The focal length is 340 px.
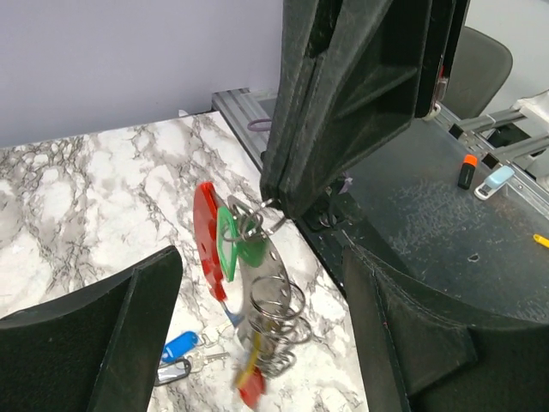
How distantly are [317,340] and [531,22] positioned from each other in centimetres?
191.2

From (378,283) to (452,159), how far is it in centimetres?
77.5

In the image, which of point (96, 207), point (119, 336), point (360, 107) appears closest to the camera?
point (119, 336)

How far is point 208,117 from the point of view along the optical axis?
0.71 metres

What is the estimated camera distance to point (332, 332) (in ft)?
1.52

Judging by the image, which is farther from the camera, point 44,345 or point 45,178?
point 45,178

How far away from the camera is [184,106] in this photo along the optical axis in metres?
0.73

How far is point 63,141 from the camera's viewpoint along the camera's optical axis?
0.59m

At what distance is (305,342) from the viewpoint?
446 millimetres

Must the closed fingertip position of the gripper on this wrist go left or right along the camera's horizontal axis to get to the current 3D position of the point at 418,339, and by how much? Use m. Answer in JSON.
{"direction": "right", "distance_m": 0.037}

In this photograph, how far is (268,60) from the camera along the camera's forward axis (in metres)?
0.75

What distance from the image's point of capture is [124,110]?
2.174 feet

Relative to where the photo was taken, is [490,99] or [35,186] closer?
[35,186]

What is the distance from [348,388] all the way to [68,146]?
1.941 feet

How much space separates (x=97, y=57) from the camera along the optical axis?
1.868 feet

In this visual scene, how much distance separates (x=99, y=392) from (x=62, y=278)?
43.8 cm

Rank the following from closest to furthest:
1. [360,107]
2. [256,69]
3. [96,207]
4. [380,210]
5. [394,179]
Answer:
[360,107] < [96,207] < [380,210] < [394,179] < [256,69]

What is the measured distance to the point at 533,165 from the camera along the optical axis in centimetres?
96.9

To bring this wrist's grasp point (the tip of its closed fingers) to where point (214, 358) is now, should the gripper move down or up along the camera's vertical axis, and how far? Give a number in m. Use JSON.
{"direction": "down", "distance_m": 0.164}

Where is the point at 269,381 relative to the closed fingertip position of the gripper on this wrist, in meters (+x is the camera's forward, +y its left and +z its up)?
(0.260, 0.002, -0.190)

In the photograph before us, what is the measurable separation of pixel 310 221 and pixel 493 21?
1744 millimetres

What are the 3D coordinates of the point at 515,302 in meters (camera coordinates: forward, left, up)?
(0.548, -0.391, -0.151)

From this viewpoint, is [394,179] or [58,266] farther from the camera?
[394,179]

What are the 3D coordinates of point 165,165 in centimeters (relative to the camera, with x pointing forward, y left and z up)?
(60.0, 19.9, 8.1)

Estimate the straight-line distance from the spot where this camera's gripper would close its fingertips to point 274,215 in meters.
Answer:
0.42

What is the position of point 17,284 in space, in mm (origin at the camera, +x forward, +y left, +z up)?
(426, 333, -95)

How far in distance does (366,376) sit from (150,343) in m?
0.07
